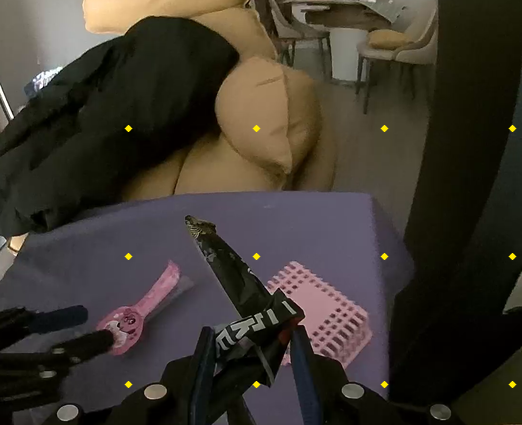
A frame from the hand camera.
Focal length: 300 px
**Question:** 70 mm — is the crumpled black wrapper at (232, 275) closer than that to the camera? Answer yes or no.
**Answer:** no

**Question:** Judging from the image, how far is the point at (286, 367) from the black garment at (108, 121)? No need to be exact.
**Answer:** approx. 488 mm

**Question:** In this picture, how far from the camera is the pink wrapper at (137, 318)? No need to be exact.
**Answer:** approx. 221 mm

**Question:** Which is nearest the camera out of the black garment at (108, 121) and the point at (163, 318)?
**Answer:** the point at (163, 318)

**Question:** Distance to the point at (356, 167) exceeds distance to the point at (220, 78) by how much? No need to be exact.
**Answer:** approx. 881 mm

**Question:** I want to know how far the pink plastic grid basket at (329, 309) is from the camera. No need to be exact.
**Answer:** approx. 180 mm

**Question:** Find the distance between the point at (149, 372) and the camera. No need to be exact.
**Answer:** approx. 197 mm

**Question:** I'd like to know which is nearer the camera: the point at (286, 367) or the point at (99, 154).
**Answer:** the point at (286, 367)

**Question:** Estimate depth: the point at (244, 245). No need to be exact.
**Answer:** approx. 290 mm

